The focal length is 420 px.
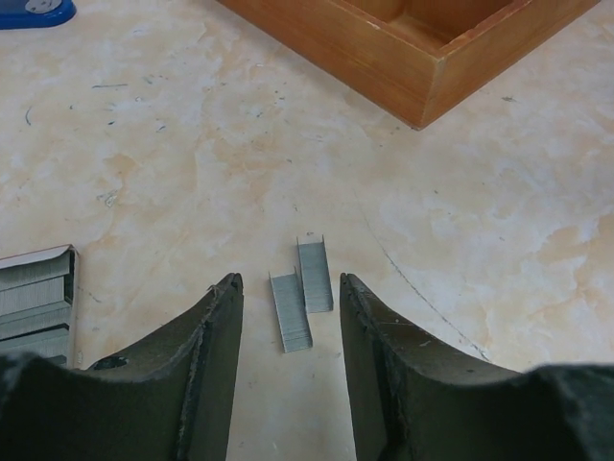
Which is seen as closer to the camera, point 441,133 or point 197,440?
point 197,440

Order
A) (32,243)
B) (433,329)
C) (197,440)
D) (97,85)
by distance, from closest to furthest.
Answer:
(197,440)
(433,329)
(32,243)
(97,85)

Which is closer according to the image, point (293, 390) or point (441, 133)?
point (293, 390)

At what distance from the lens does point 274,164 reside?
23.5cm

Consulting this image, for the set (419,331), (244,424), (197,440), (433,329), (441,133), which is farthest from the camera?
(441,133)

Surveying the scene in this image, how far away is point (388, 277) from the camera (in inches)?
7.68

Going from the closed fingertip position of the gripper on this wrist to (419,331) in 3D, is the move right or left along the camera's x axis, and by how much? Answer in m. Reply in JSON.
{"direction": "right", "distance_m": 0.032}

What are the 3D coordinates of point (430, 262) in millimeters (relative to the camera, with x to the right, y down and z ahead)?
(58, 15, 199)

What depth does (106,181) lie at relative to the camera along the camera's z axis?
229 mm

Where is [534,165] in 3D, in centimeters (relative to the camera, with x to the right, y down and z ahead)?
(12.6, -3.6, 23.2)

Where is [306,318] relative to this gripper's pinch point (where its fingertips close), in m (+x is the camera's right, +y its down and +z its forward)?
(0.006, 0.019, 0.034)

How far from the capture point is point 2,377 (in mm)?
31

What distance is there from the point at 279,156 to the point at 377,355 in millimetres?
172

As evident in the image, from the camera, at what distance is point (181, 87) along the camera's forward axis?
0.27 meters

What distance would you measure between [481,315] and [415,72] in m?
0.13

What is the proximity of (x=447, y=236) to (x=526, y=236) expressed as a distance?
0.04m

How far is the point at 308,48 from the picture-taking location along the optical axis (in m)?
0.28

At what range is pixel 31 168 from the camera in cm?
23.5

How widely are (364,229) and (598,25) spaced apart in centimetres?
25.4

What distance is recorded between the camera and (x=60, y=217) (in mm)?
215

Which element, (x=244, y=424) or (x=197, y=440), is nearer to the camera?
(x=197, y=440)

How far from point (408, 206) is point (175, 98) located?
165 mm

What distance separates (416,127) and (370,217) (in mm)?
71

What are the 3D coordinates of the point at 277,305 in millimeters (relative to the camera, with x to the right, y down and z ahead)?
(-13, 34, 186)

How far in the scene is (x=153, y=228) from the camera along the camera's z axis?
0.21 metres

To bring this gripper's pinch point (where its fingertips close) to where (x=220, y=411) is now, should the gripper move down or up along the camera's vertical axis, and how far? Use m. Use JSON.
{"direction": "down", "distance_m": 0.024}

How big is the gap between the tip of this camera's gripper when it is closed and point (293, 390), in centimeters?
4.9
